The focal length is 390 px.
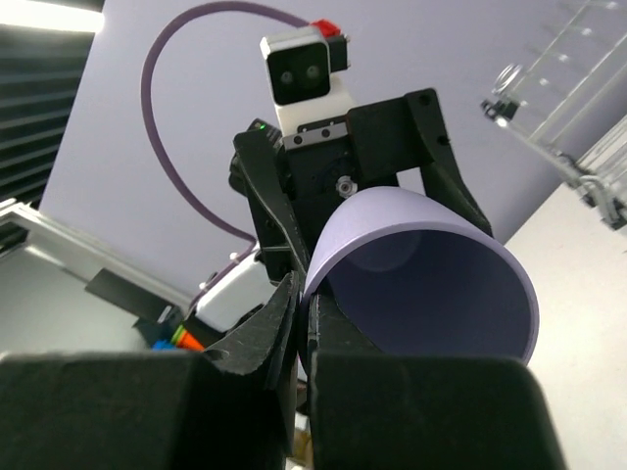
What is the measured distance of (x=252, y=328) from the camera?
3.52 inches

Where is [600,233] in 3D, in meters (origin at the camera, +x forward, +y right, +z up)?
(0.556, 0.407, 0.000)

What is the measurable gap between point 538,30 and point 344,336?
0.736m

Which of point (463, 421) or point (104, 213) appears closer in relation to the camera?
point (463, 421)

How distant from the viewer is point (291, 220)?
0.692 ft

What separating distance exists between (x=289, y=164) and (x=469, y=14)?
1.779 feet

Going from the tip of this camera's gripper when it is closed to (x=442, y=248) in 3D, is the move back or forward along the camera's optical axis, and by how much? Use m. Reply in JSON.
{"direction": "forward", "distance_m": 0.040}

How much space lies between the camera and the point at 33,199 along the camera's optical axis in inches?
120.61

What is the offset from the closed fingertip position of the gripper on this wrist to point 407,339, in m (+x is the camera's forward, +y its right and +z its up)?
(0.019, 0.043, -0.028)

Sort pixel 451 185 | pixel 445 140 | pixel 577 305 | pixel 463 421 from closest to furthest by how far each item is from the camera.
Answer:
pixel 463 421, pixel 451 185, pixel 445 140, pixel 577 305

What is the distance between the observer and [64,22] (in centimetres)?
213.5

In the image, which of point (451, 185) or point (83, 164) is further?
point (83, 164)

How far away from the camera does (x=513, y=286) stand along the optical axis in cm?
13.1

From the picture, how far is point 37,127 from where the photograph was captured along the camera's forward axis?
8.859 feet

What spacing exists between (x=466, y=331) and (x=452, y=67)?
0.626 metres

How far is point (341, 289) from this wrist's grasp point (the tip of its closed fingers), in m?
0.047

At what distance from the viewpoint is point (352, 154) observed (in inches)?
10.68

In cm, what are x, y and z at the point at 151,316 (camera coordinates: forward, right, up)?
(97.6, -43.2, -21.3)

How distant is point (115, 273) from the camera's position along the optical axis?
0.925 metres

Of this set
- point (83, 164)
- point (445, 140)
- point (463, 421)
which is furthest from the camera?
point (83, 164)

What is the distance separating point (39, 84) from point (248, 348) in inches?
126.90

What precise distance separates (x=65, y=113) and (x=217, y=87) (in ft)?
9.127

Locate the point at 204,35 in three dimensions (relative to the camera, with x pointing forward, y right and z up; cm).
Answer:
(66.6, -20.3, 34.4)

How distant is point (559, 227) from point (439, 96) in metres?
0.303

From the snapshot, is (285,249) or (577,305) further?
(577,305)

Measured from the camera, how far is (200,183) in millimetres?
784

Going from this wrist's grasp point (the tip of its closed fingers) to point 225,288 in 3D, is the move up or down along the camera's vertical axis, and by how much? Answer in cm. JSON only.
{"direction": "down", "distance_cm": 5.0}
